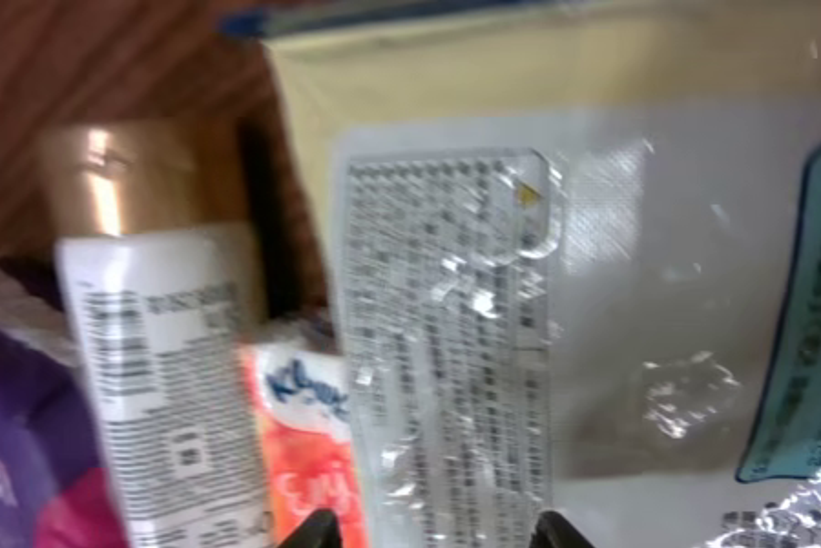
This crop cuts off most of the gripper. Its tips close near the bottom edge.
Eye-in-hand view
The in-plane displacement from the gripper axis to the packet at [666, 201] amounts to 4.0 centimeters to the right and 4.8 centimeters up.
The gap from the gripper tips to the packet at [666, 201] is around 7.0 centimeters.
